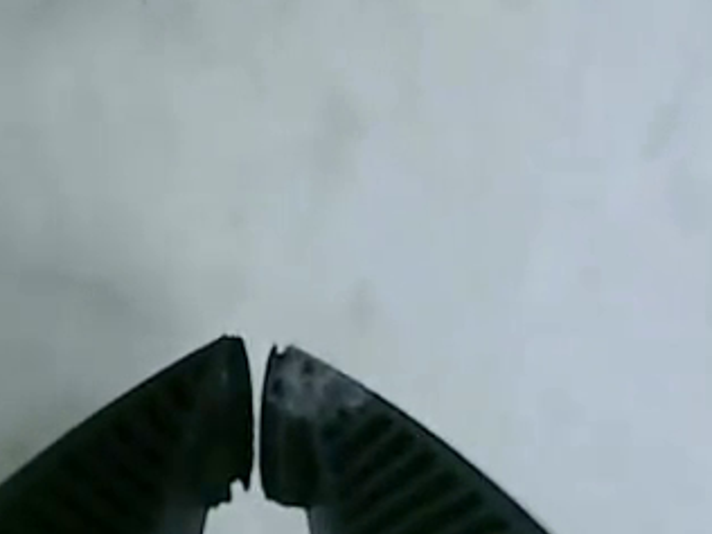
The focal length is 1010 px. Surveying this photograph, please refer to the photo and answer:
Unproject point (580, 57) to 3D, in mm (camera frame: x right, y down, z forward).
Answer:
(42, -39, 191)

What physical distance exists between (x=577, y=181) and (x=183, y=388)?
0.097 m

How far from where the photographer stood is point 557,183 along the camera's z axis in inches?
7.41

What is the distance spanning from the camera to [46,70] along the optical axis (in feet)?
0.516

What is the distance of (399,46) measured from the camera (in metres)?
0.178

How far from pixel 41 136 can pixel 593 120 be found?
100 mm

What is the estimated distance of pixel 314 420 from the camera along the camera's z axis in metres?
0.115

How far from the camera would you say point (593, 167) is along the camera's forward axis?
0.191m

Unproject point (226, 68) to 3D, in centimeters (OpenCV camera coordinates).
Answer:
(-2.1, -3.3, 16.7)

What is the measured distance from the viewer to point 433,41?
0.593 feet

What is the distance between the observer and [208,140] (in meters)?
0.166

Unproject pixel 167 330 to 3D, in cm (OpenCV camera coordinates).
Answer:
(-3.0, 1.0, 16.2)

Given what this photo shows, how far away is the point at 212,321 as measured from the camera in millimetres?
165

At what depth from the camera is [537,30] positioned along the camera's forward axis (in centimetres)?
18.8
